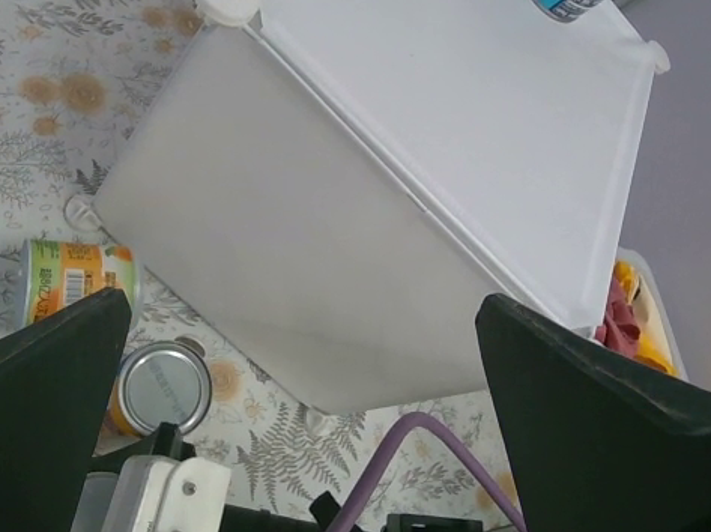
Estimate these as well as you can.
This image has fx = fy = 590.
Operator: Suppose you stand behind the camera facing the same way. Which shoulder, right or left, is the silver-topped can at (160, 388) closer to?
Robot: left
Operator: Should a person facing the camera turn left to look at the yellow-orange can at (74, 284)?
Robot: no
